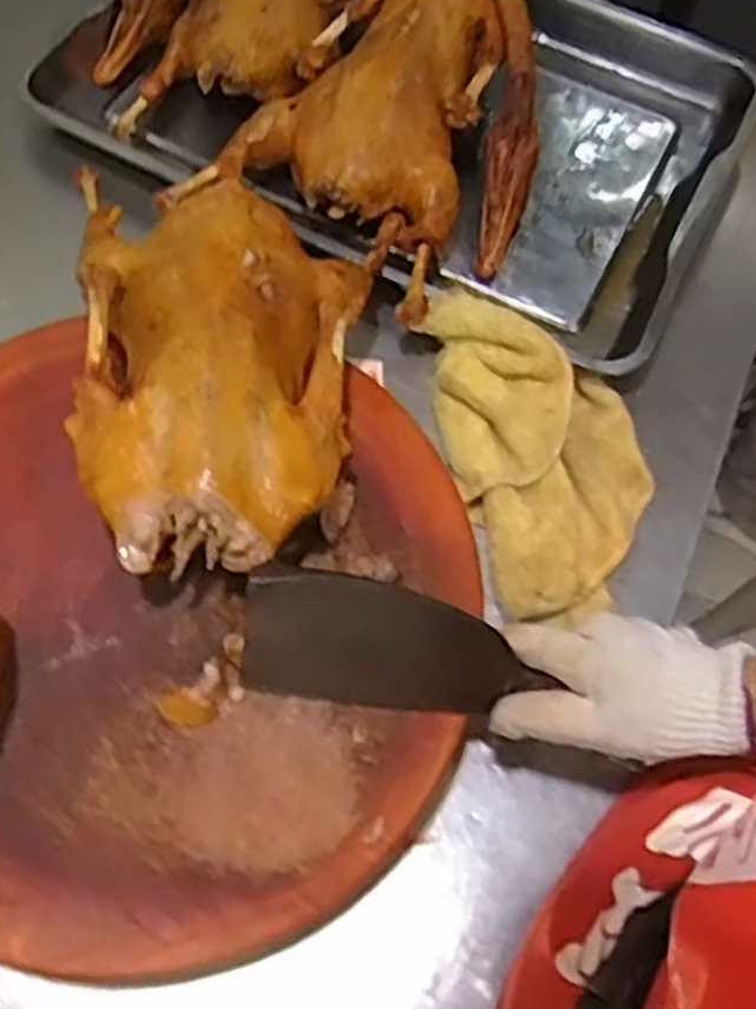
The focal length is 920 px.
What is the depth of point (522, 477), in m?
0.654
